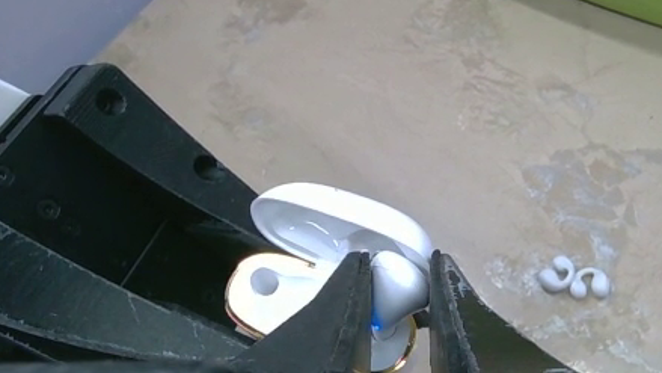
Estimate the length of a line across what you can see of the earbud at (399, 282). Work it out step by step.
Physical size ≈ 1.7 cm
Edge pixels: (399, 254), (400, 320)
Size in pixels = √((400 − 399)² + (320 − 254)²) = 66 px
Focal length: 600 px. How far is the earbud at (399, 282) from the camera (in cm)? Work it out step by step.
Distance from the camera = focal length × physical size ÷ size in pixels = 600 × 1.7 ÷ 66 = 15.5 cm
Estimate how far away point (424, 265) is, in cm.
14.6
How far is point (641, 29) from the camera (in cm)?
51.9
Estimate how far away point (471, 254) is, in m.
0.463
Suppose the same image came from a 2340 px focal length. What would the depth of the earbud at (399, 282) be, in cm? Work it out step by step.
Distance from the camera = focal length × physical size ÷ size in pixels = 2340 × 1.7 ÷ 66 = 60.3 cm
